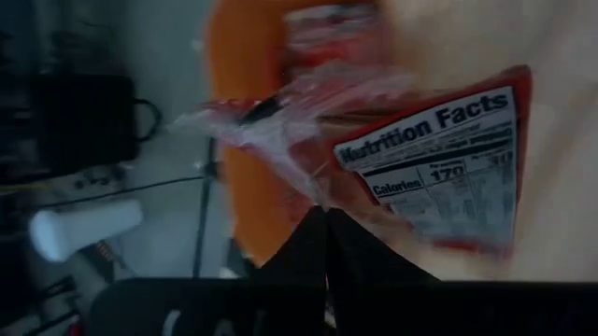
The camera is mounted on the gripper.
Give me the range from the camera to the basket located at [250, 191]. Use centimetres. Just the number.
31.4
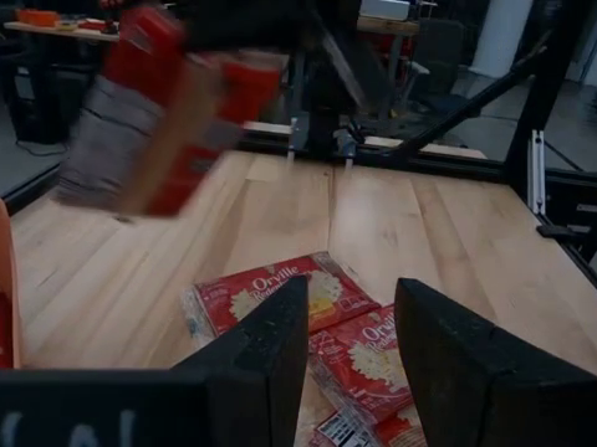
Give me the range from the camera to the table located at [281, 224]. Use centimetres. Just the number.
55.0
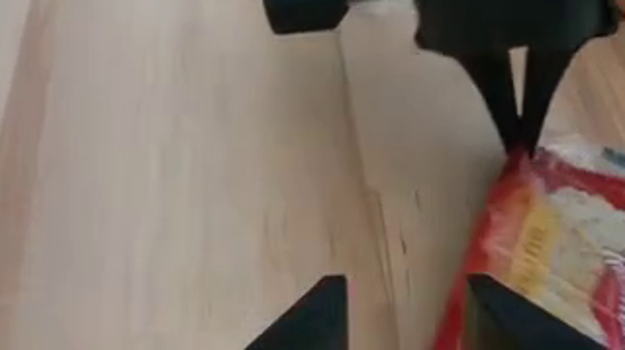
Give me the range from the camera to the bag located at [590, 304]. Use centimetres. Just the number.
23.0
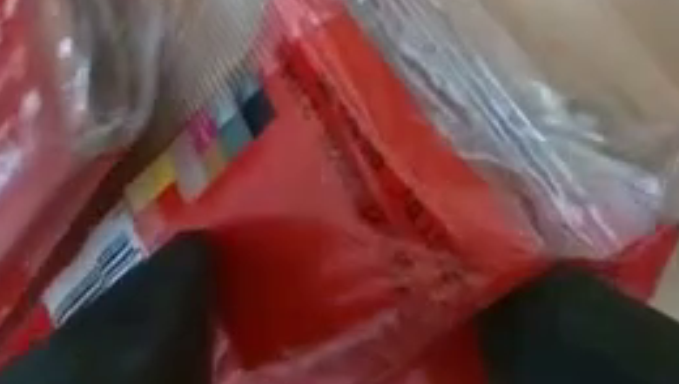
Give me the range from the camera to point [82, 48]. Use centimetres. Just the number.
10.7
